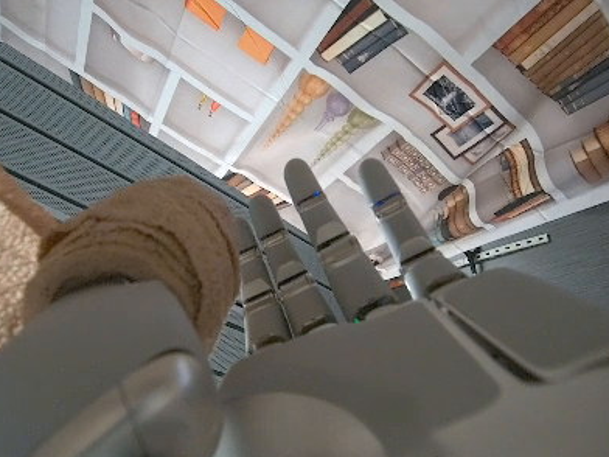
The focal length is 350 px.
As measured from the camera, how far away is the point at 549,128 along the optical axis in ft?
2.199

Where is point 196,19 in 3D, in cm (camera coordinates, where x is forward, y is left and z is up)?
(56.8, 18.3, 31.9)

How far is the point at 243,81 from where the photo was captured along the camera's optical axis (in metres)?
0.648

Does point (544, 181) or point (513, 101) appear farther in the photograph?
point (544, 181)

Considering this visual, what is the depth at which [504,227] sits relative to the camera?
2.733 ft

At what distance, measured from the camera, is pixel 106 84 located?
68.8cm

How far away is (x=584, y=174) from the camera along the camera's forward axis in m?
0.682

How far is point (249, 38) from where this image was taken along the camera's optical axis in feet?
1.923

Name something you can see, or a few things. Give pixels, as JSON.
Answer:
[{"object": "roll", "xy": [129, 246]}]

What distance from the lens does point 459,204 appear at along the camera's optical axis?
0.836 m

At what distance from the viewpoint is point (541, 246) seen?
1.692 metres

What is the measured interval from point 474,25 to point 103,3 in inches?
23.27

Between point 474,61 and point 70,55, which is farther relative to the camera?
point 70,55

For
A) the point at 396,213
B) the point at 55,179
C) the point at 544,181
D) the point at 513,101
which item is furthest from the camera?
the point at 55,179

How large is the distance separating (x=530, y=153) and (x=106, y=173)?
1.422 meters

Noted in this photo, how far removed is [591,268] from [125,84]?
5.763 ft

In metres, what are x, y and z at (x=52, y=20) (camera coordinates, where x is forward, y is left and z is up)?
(0.598, 0.465, 0.349)

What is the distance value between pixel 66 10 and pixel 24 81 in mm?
984
